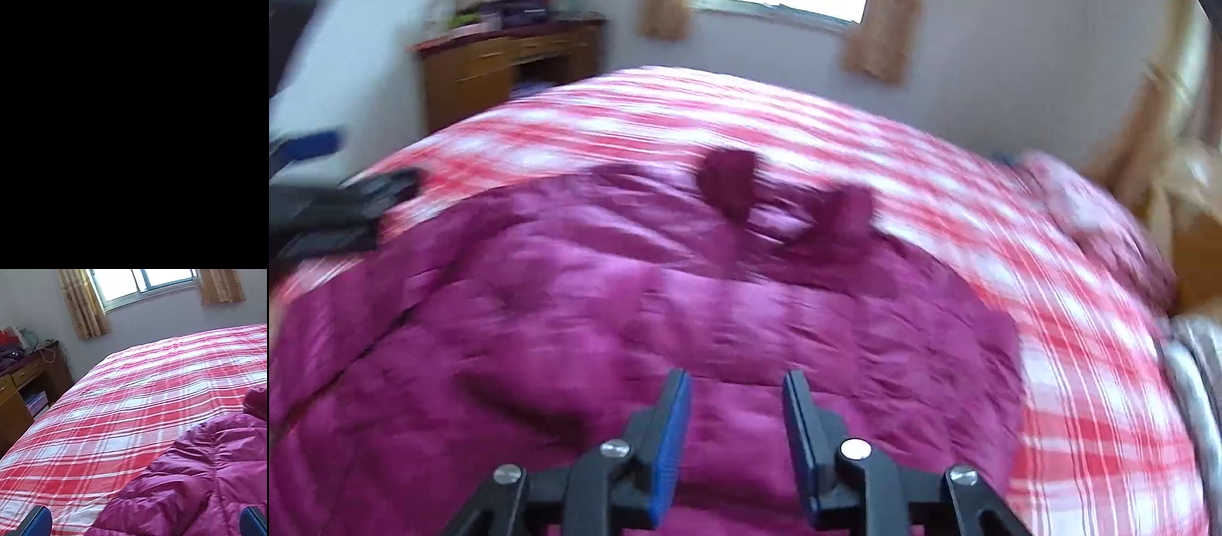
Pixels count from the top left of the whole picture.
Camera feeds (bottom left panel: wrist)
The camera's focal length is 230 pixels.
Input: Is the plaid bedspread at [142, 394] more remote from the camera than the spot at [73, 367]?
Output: no
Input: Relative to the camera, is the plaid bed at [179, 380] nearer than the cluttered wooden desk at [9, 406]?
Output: yes
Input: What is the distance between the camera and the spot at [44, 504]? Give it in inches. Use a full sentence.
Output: In camera coordinates, the spot at [44, 504] has a depth of 13.1 in.
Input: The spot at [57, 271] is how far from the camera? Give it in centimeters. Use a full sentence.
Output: In camera coordinates, the spot at [57, 271] has a depth of 195.5 cm.
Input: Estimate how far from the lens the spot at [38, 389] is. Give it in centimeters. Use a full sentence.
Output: The camera sees the spot at [38, 389] at a depth of 216.5 cm.
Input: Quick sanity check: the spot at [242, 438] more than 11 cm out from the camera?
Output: yes
